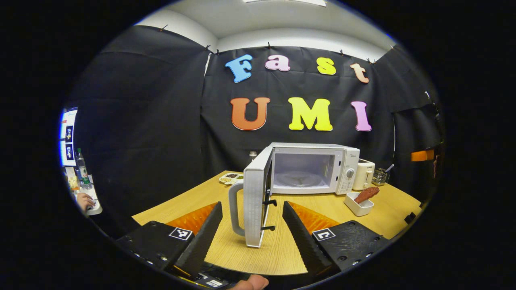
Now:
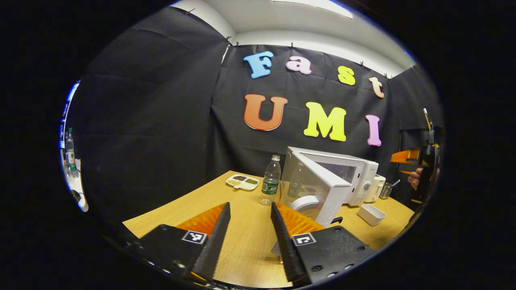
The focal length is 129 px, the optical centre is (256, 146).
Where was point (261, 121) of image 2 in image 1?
[248, 122]
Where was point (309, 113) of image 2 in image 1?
[292, 108]
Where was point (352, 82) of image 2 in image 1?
[333, 72]
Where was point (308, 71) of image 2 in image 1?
[287, 67]
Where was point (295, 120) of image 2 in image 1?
[279, 117]
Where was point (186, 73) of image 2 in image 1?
[174, 87]
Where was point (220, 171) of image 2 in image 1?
[217, 172]
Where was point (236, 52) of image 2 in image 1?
[217, 60]
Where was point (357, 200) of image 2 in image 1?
[343, 189]
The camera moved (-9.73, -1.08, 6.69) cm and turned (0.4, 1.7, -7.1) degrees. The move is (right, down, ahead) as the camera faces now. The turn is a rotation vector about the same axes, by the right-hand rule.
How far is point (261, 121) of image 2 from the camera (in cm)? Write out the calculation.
In image 1: (248, 122)
Lens distortion: small
With the camera's turn undone = (248, 122) rotated by (-0.4, -1.7, 7.1) degrees = (247, 122)
Parallax in x = 247 - 261 = -14 px
Pixels from centre = 247 - 256 = -9 px
Depth = (focal length · move right - pixels from centre · move ahead) / parallax = (129 · (-9.73) - (-9) · 6.69) / (-14) = (-1255.17 - (-60.21)) / (-14) = -1194.96 / (-14) = 85.4 cm
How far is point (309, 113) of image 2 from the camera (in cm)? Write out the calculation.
In image 1: (292, 108)
Lens distortion: too large to triangulate
Depth ≈ 82.1 cm
